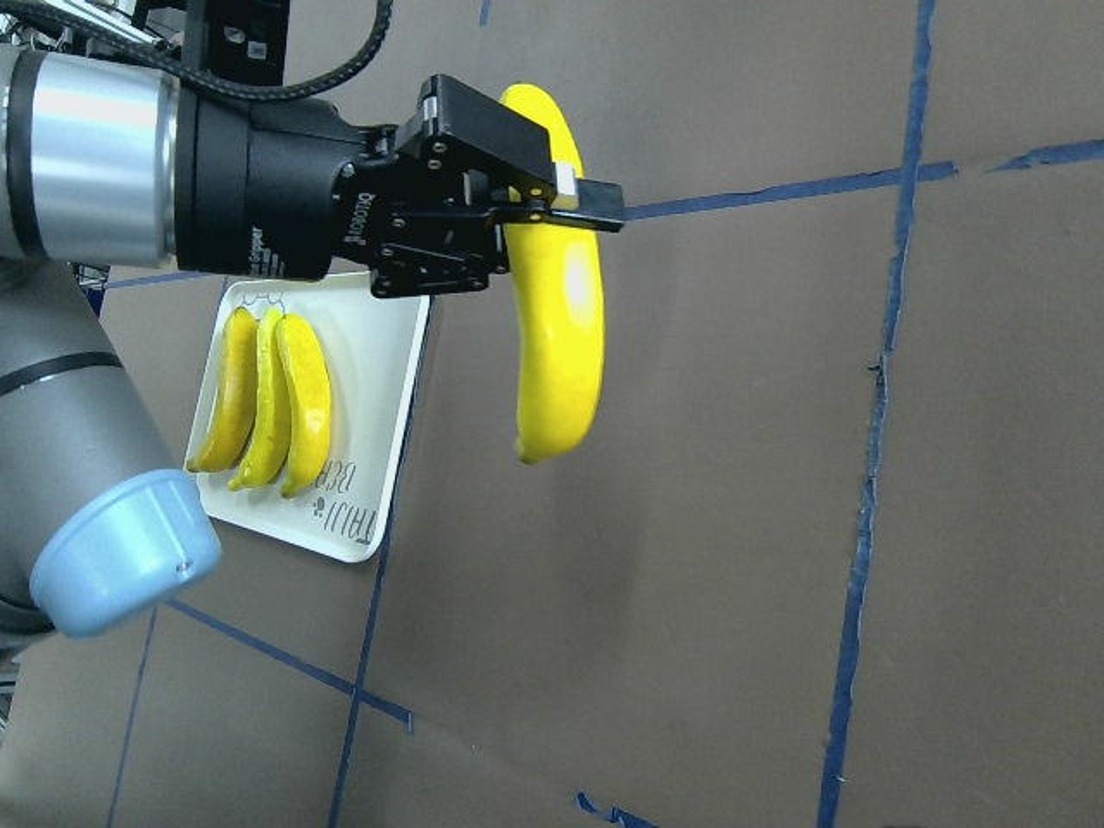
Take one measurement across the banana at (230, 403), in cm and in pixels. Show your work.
Real size ≈ 17.1 cm
Edges: (212, 471), (253, 320)
Size in the image = sqrt((253 - 212)^2 + (471 - 320)^2) = 156 px
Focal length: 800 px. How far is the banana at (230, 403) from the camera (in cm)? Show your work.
Distance from the camera = focal length * real size / size in the image = 800 * 17.1 / 156 = 87.7 cm
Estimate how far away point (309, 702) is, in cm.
71.1
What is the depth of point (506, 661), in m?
0.572
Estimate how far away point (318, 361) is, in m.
0.778
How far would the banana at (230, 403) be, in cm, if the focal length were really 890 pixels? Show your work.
Distance from the camera = focal length * real size / size in the image = 890 * 17.1 / 156 = 97.6 cm
